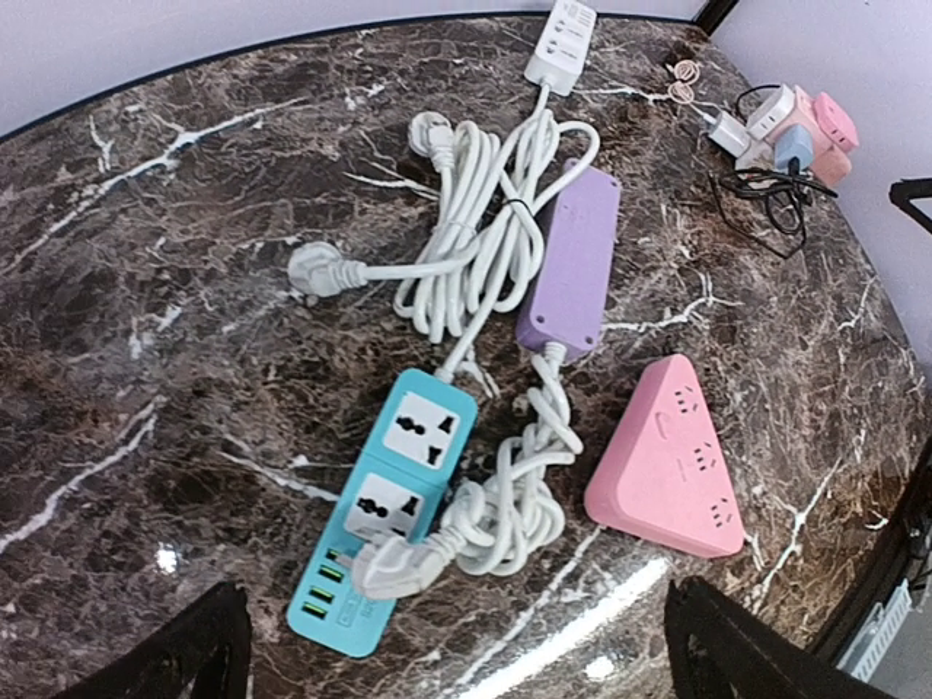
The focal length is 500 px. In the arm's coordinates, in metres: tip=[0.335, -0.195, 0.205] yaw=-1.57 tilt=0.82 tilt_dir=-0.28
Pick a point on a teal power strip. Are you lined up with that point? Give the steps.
Teal power strip: at (411, 463)
Spot straight below the gripper: (385, 571)
Offset right in the picture ≈ 0.018 m
Offset up in the picture ≈ 0.055 m
Picture right, in the arm's axes = (cos(yaw), sin(yaw)) = (cos(-1.57), sin(-1.57)) = (0.001, -1.000)
Picture up, in the arm's axes = (-sin(yaw), cos(yaw)) = (1.000, 0.001)
Move = offset right × picture right + offset up × picture up = 0.018 × (0.001, -1.000) + 0.055 × (1.000, 0.001) = (0.055, -0.018) m
New position = tip + move = (0.335, -0.195) + (0.055, -0.018) = (0.390, -0.213) m
Distance to move = √(0.055² + (-0.018)²) = 0.058 m
Lined up (within 0.02 m)? 0.058 ≥ 0.02, so no
